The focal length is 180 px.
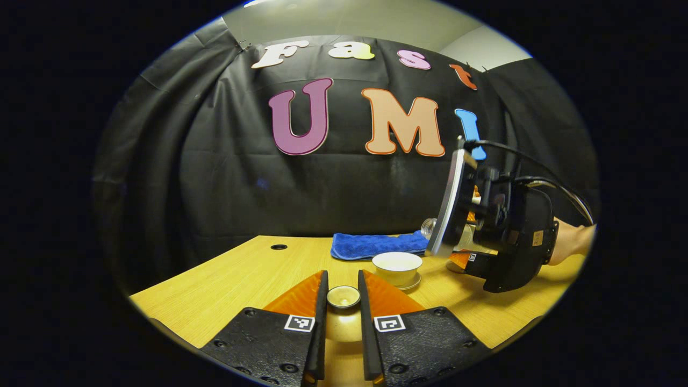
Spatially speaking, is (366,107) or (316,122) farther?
(366,107)

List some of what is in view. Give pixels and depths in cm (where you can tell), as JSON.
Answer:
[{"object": "blue cloth", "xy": [376, 244], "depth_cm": 41.9}, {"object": "open white teacup", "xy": [397, 266], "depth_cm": 24.7}, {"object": "small round teacup lid", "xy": [343, 296]}, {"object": "wooden table", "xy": [226, 279], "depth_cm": 24.0}]

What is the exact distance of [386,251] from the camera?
0.381m

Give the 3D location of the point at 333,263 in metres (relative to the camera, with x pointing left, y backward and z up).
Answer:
(0.025, -0.385, -0.180)

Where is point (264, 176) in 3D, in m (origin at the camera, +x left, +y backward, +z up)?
(0.301, -0.598, 0.089)

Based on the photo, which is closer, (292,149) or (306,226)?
(292,149)

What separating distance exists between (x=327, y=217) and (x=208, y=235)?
48.2cm

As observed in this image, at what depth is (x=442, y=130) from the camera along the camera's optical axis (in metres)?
0.567

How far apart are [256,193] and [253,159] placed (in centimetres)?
15.0

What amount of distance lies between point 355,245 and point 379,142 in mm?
386

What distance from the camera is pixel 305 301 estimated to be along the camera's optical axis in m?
0.090

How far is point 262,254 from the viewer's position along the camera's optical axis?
0.416 metres

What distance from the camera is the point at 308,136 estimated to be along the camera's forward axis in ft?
1.737

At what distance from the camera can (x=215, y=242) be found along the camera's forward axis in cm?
51.0

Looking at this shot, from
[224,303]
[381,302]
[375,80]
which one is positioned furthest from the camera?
[375,80]

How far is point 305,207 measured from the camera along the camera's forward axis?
61.6cm

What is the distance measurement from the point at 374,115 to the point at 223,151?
587mm

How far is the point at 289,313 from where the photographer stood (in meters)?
0.074
